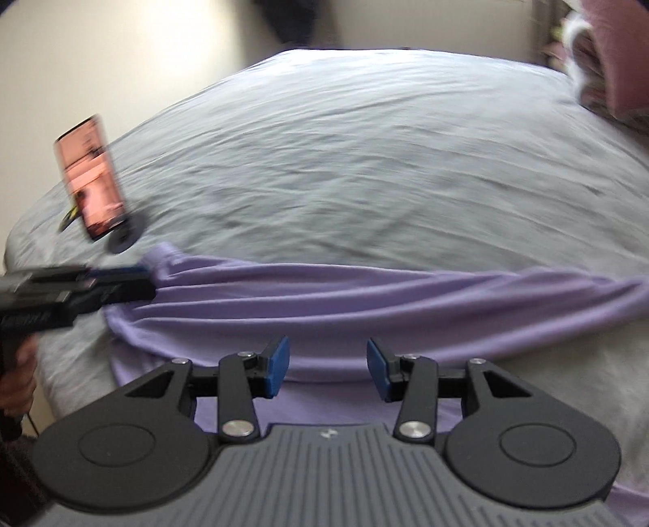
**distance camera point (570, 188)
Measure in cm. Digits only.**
28.9

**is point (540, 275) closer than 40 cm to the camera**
Yes.

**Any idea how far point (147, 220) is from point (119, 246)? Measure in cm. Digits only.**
5.8

